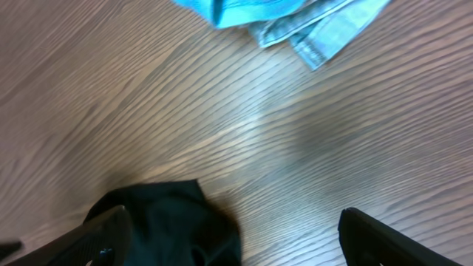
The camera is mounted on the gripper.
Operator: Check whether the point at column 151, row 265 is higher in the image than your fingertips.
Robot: no
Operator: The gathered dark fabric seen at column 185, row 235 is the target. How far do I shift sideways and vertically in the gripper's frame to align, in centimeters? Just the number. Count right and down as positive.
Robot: -6.0, 16.0
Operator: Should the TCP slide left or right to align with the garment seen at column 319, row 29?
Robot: right
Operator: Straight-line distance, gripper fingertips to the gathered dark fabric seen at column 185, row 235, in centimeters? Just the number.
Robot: 21.9
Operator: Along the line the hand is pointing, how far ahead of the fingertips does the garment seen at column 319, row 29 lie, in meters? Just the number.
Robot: 0.181
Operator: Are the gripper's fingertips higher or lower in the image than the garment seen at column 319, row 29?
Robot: lower
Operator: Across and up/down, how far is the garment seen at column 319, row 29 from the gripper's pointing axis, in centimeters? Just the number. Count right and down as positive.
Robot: 8.2, -6.6
